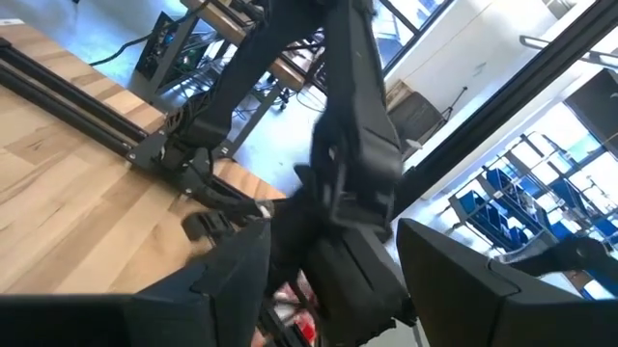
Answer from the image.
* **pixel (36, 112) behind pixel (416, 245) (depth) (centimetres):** 40.4
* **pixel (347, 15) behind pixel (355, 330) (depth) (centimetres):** 8.6
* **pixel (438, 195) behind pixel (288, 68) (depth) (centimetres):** 283.1
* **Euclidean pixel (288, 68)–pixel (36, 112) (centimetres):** 141.3
